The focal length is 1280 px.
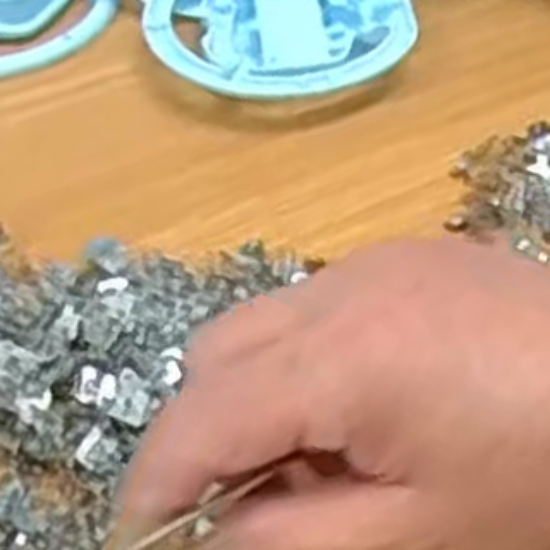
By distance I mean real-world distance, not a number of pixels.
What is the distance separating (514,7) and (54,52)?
0.191 m

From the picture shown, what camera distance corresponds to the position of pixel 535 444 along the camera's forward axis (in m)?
0.266

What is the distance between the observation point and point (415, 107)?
48.6 centimetres

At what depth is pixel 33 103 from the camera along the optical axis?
0.500 meters

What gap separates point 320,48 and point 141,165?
0.086 m

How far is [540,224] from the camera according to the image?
1.405 feet

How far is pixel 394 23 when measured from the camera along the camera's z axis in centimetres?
49.4

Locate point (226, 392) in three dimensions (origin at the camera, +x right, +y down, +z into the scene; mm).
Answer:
(-11, 27, 292)

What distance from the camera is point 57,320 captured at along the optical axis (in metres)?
0.397

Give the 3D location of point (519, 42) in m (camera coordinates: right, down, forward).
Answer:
(0.100, -0.095, 0.515)

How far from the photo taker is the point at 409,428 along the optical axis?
0.273m

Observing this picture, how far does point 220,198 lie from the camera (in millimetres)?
459

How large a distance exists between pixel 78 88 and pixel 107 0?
5.5cm

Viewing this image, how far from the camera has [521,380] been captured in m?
0.270

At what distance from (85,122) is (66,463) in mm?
170

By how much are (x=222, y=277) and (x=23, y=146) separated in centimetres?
10.9

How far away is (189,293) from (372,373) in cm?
14.5

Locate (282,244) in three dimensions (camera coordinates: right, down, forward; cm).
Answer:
(0.3, -1.0, 43.4)
